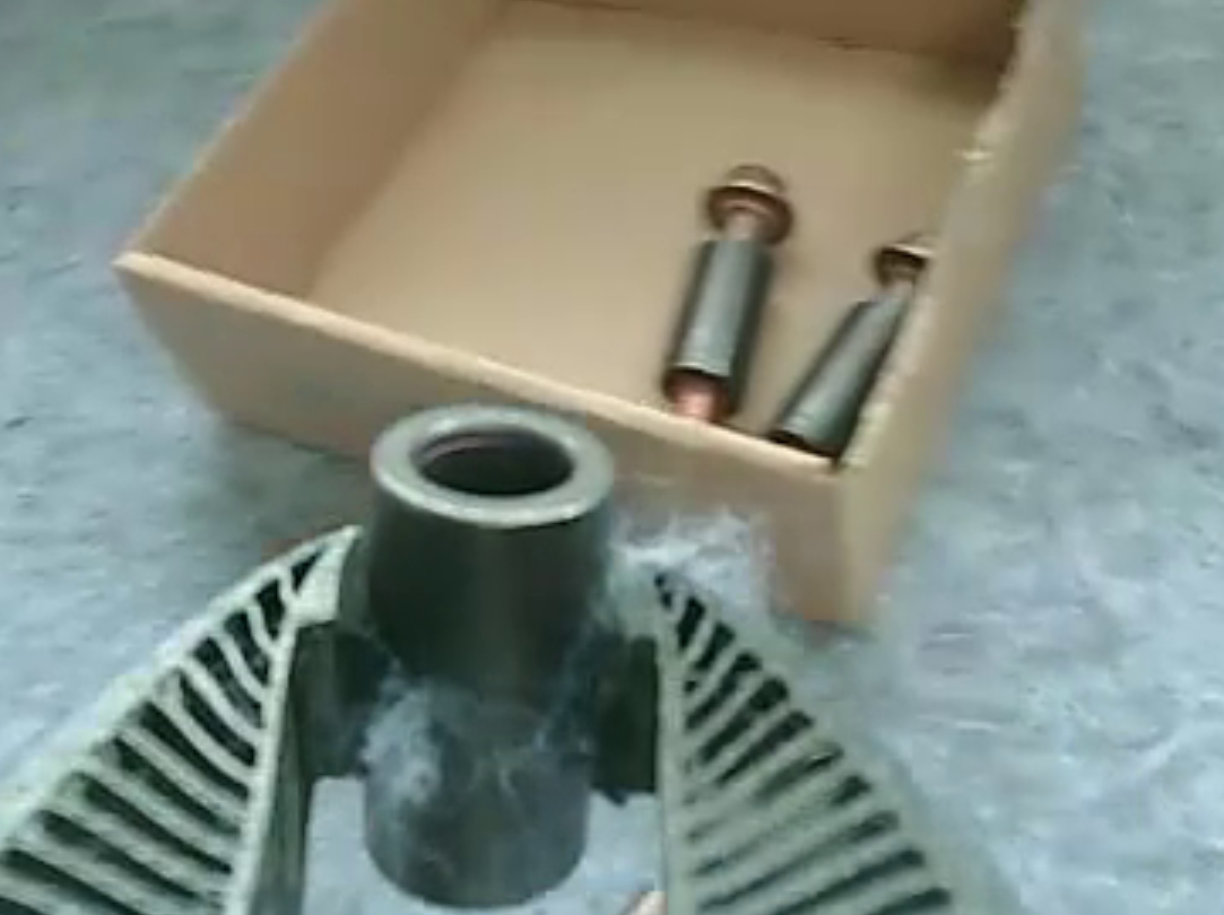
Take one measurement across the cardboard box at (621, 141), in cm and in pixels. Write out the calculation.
Actual span ≈ 16.3 cm
Endpoints: (305, 33), (1001, 272)
Span in pixels = sqrt((1001 - 305)^2 + (272 - 33)^2) = 736 px
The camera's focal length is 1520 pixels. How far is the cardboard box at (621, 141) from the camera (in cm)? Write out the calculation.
Distance = focal length * actual span / span in pixels = 1520 * 16.3 / 736 = 33.7 cm
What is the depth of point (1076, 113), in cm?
34.8
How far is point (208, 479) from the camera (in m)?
0.339
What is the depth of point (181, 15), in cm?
46.0
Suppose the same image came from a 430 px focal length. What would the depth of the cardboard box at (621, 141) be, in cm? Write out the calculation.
Distance = focal length * actual span / span in pixels = 430 * 16.3 / 736 = 9.5 cm
